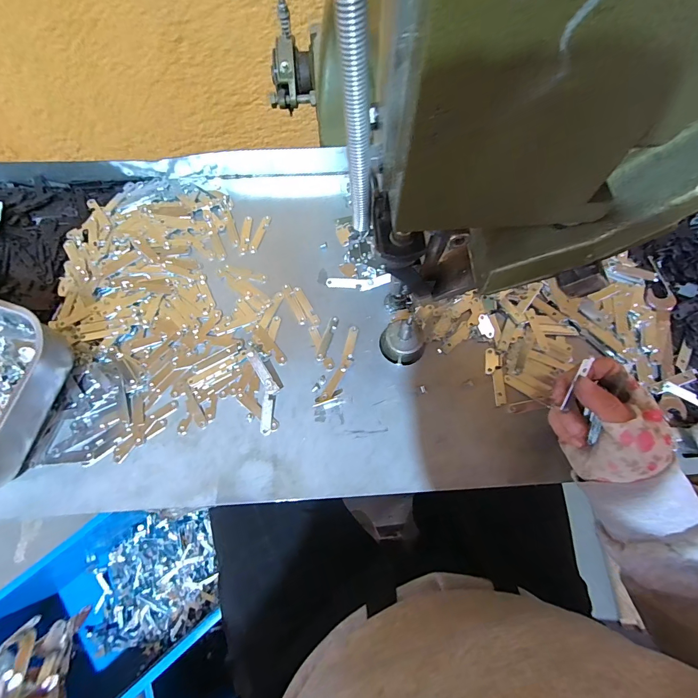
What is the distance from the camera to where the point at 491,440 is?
0.351 m

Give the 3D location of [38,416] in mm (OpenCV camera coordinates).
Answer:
(-289, 63, 333)

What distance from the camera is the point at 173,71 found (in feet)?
3.415

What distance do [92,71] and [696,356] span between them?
4.849 ft

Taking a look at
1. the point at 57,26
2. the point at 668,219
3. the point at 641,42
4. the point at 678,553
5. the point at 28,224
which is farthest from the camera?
the point at 57,26

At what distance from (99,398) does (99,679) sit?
0.881 m

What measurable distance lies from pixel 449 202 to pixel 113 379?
37.0 centimetres

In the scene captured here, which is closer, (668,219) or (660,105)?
(660,105)

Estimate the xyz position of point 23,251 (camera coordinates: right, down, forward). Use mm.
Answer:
(-377, -113, 415)

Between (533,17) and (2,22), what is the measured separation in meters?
1.384

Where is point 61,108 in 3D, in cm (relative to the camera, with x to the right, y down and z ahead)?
(-85.8, -71.7, 106.8)

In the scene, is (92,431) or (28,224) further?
(28,224)

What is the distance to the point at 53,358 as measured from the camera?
332 mm

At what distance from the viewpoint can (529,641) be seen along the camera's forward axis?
0.251 m

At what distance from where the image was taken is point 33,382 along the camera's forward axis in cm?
31.4

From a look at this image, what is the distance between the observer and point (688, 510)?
0.896 ft

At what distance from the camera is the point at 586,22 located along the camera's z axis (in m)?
0.090

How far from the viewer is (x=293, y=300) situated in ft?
1.338

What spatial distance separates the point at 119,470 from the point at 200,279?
0.214 metres

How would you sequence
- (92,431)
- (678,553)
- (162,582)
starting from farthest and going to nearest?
(162,582), (92,431), (678,553)

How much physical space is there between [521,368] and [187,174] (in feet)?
1.539

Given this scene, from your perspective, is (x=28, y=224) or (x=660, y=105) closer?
(x=660, y=105)

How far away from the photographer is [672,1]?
0.285ft
